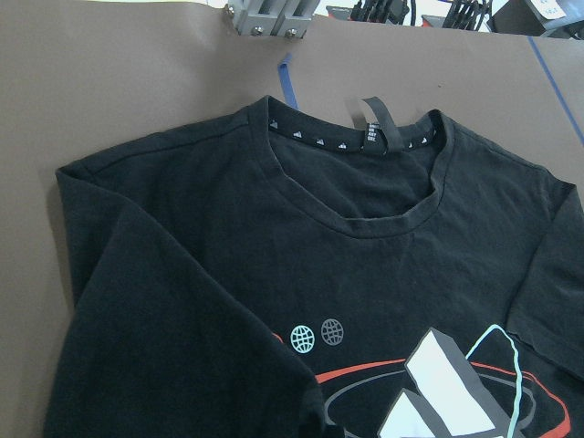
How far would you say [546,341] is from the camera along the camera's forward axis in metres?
0.359

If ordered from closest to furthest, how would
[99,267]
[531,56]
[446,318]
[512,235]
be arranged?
[99,267], [446,318], [512,235], [531,56]

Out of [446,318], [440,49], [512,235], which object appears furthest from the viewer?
[440,49]

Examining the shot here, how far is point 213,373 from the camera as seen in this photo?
23.5cm

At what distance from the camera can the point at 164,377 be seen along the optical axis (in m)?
0.231

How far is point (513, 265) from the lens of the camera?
0.385 meters

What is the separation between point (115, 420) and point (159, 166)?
5.99 inches

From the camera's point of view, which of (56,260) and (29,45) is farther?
(29,45)

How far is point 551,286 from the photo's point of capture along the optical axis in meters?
0.382

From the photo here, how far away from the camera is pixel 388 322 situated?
1.017 feet

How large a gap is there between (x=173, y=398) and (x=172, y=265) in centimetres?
7.3

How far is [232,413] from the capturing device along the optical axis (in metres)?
0.231

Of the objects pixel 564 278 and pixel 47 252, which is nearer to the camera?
pixel 47 252

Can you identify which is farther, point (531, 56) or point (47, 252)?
point (531, 56)

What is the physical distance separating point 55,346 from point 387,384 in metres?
0.208

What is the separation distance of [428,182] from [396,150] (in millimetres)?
46

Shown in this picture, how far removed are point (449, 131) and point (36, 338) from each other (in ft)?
1.200

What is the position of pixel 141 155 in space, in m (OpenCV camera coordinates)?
(-0.098, -0.043, 0.277)

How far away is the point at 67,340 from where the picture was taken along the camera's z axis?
0.219 metres

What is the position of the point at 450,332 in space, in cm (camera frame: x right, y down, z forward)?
(12.2, 8.6, 32.8)

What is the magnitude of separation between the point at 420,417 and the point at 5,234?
286 mm

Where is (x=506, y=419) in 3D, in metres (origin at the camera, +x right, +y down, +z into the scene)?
(0.163, 0.150, 0.321)

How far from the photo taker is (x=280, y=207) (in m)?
0.309
